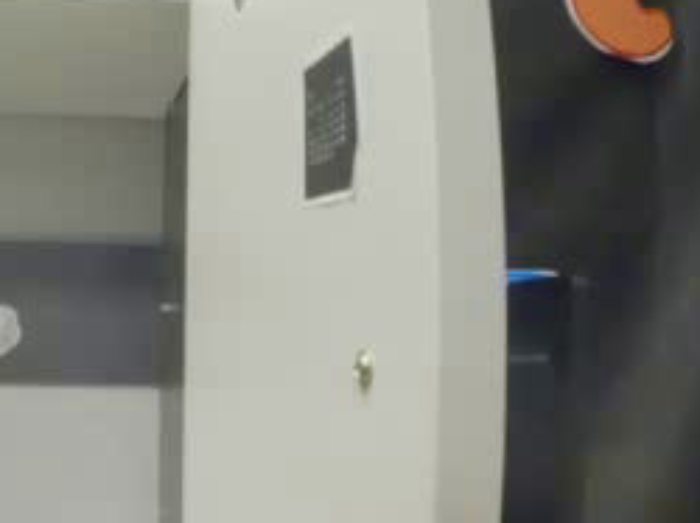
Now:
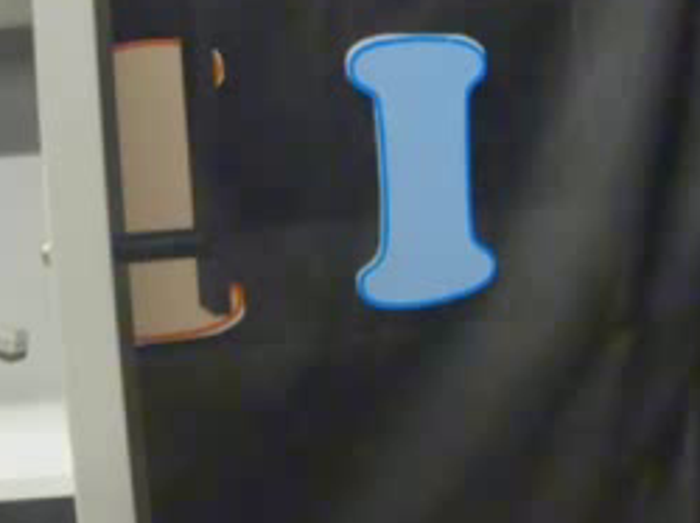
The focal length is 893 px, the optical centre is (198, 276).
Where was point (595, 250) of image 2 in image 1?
[661, 490]
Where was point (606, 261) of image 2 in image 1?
[667, 497]
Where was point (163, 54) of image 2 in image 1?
hidden
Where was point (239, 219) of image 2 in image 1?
hidden
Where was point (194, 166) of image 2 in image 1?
hidden
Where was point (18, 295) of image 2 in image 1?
out of view
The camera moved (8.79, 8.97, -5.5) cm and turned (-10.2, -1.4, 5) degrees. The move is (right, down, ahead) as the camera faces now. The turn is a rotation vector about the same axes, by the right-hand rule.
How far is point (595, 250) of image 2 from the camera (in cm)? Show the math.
Match in image 1: (661, 490)
Lens distortion: too large to triangulate
Depth ≈ 90.3 cm
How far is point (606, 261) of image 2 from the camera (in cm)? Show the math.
Match in image 1: (667, 497)
Lens distortion: too large to triangulate
Depth ≈ 90.5 cm
